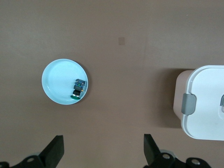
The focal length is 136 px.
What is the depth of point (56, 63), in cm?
53.5
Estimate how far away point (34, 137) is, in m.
0.60
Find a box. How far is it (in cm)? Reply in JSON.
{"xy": [206, 101], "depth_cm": 40.2}
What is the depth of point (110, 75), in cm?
54.8
